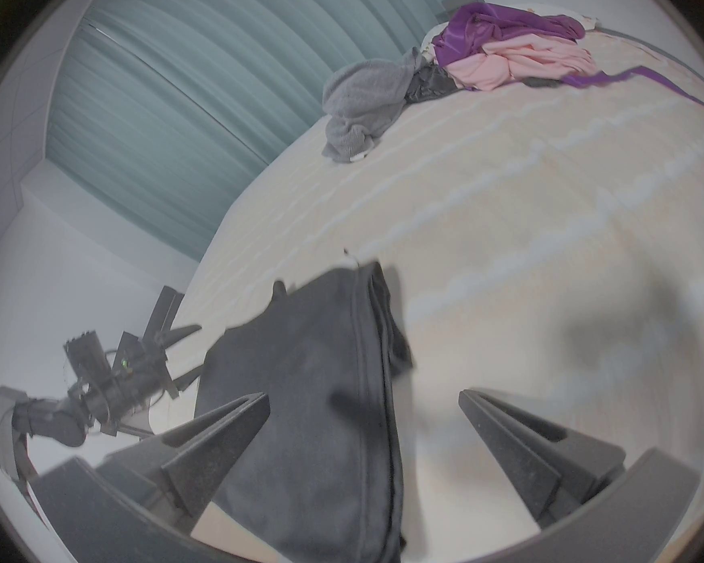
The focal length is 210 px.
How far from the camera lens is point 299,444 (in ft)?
0.383

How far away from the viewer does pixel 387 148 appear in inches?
10.59

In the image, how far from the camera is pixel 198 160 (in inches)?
51.81

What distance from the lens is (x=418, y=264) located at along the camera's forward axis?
145 millimetres

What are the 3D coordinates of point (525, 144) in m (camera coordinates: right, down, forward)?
(0.150, -0.123, 0.129)

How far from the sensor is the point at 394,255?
0.163 meters

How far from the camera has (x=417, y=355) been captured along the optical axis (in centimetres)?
11.4

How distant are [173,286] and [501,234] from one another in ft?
9.121

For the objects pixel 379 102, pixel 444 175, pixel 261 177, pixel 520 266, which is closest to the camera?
pixel 520 266

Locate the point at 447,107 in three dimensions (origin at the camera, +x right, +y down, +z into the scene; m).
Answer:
(0.138, -0.258, 0.237)

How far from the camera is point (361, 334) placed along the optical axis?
123 mm

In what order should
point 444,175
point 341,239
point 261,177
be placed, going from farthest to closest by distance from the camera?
point 261,177, point 341,239, point 444,175

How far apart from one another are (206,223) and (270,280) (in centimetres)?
212.6

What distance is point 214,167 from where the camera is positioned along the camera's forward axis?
1.395 metres

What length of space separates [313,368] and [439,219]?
148mm

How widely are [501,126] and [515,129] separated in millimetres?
18

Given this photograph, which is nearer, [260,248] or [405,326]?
[405,326]

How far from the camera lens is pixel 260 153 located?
4.479 feet

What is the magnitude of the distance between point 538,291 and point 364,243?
0.143 m

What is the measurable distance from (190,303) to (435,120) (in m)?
0.892

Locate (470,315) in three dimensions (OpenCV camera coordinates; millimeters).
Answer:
(66, 18, 106)

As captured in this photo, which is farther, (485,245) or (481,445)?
(485,245)

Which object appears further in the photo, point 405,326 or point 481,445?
point 405,326
